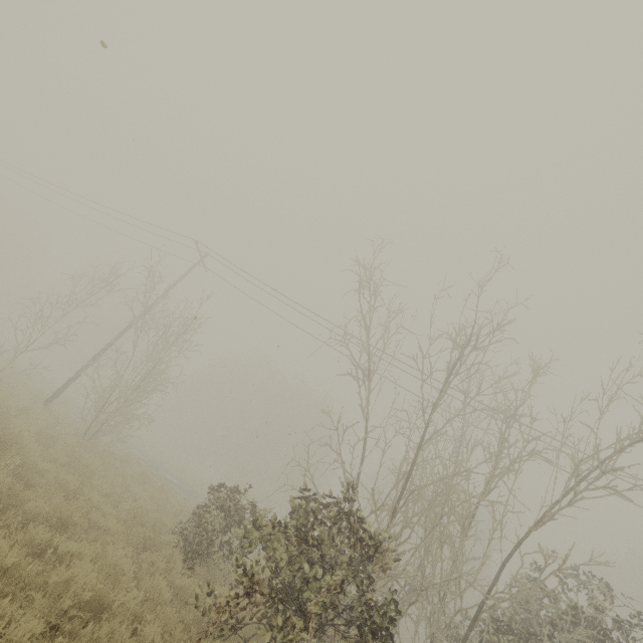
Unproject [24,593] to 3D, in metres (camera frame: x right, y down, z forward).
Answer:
(-3.93, 3.60, 4.26)

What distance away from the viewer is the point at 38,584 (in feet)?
14.8

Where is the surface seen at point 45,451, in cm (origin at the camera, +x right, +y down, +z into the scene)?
(-784, 370, 914)

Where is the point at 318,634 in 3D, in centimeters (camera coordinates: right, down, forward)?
(-5, 605, 621)

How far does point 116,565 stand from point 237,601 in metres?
2.75

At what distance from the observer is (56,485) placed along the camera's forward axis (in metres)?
7.86

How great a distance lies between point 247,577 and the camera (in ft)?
18.2

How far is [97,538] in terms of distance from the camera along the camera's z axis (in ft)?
22.7

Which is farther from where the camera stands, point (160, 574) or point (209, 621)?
point (160, 574)

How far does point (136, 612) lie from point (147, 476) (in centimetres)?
1099

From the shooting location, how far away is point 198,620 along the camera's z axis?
6.23 meters

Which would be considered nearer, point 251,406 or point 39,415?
point 39,415

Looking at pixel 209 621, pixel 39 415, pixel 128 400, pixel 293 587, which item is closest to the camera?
pixel 209 621

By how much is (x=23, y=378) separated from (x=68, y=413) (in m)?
4.46

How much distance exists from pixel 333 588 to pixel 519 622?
7126 millimetres

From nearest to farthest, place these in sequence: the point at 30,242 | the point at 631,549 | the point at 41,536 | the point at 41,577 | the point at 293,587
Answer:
1. the point at 41,577
2. the point at 41,536
3. the point at 293,587
4. the point at 631,549
5. the point at 30,242

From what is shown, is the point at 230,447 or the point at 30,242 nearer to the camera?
the point at 230,447

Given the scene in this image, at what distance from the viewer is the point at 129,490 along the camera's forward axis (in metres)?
11.8

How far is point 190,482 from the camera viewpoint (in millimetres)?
28281

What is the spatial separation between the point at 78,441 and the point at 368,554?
13132 mm

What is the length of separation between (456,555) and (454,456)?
6.57m
